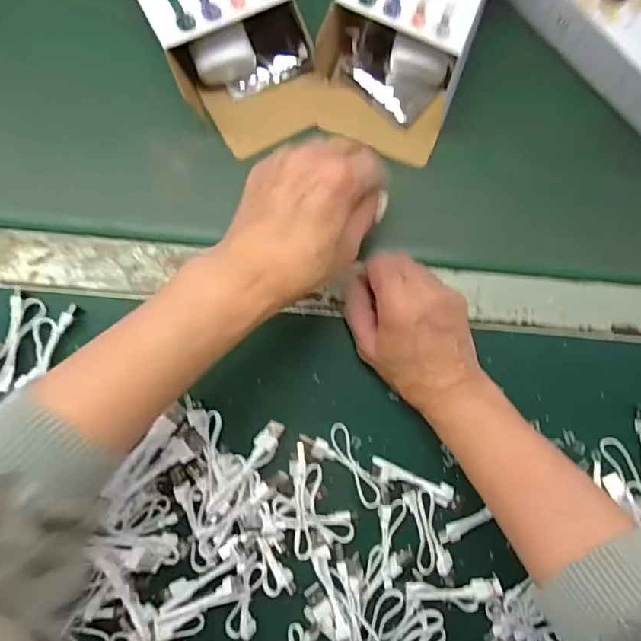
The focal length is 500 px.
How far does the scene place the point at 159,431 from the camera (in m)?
0.368

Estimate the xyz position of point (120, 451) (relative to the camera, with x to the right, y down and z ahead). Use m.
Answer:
(-0.101, 0.069, 0.275)

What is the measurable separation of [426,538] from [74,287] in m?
0.320

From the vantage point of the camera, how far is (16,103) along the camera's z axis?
523 millimetres

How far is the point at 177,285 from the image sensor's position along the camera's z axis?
0.283 metres

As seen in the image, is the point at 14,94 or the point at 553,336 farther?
the point at 14,94

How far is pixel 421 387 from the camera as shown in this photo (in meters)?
0.338

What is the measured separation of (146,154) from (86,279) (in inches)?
9.76

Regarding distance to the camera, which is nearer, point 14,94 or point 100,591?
point 100,591

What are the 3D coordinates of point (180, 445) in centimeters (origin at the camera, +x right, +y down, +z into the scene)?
(-9.4, 8.9, 36.3)

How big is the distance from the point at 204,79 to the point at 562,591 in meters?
0.420

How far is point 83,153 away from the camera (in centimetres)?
57.3

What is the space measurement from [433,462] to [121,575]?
228 millimetres

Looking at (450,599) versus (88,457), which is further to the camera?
(450,599)

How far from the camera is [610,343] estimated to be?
376mm

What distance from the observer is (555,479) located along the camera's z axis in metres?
0.267

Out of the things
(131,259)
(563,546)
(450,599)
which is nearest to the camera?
(563,546)

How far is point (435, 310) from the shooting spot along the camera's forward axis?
13.15 inches

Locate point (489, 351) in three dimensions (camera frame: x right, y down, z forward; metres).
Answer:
(0.134, 0.026, 0.380)

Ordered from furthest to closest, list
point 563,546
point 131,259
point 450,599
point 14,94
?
point 14,94, point 131,259, point 450,599, point 563,546

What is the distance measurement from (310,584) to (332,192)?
0.871 feet

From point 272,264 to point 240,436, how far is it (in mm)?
151

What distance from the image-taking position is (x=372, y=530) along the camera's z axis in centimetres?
36.0
